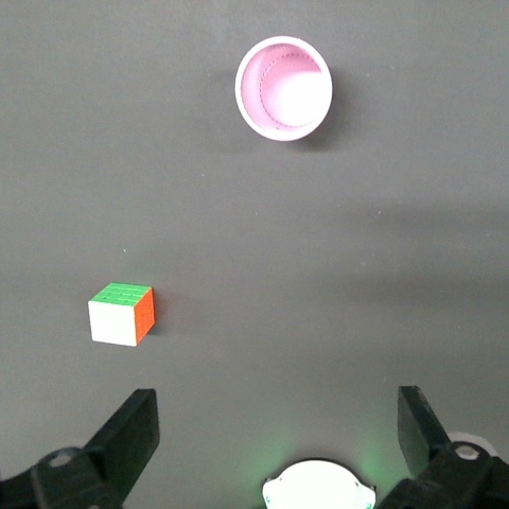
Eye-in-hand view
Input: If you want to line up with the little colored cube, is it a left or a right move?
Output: left
